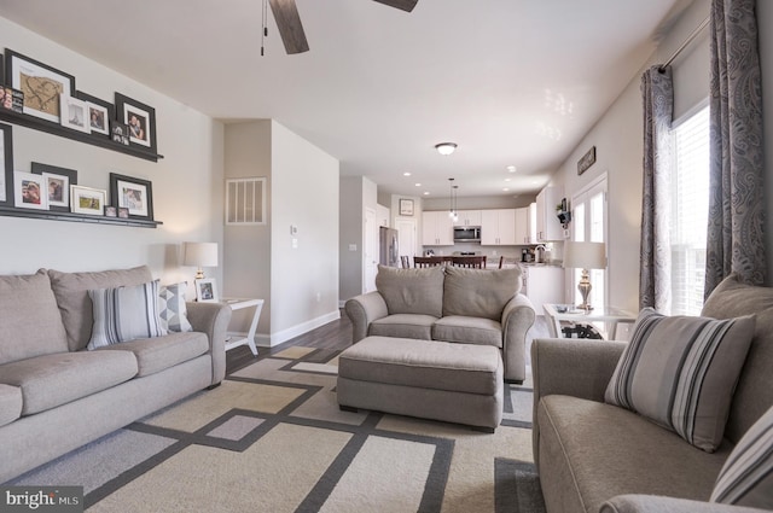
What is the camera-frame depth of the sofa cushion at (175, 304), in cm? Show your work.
Edge pixels: (171, 284), (177, 332)
Physical span across the line of sight ≈ 37.2 cm
Span in pixels = √((177 - 171)² + (332 - 284)²) = 48 px
Focal length ≈ 360 px
Distance from the camera = focal length · physical span / span in pixels = 360 · 37.2 / 48 = 279.0 cm
